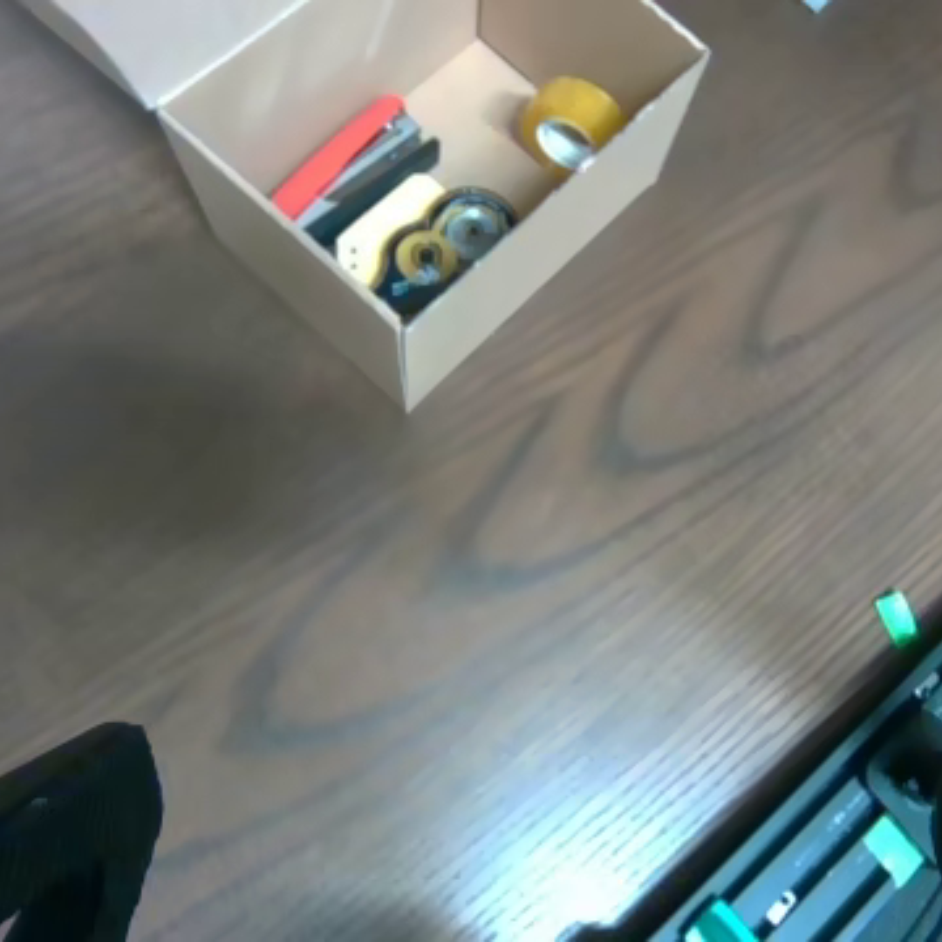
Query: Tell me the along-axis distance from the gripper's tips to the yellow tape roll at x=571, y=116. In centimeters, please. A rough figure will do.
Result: approx. 37 cm
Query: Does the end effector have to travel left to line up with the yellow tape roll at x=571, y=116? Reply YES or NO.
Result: NO
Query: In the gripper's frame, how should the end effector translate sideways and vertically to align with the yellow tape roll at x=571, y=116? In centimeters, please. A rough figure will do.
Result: 1 cm to the right / 5 cm up
